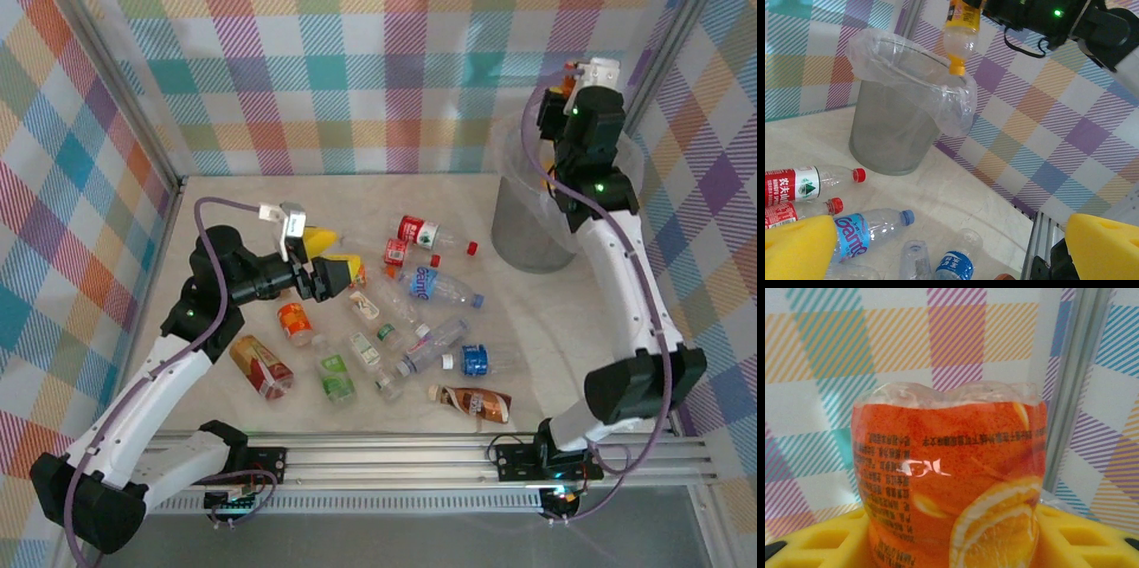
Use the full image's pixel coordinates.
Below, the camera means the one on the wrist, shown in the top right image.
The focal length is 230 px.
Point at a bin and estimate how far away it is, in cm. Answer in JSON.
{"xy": [888, 134], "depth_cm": 52.8}
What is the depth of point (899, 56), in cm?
63.4
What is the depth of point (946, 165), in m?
0.760
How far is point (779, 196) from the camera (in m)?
0.387
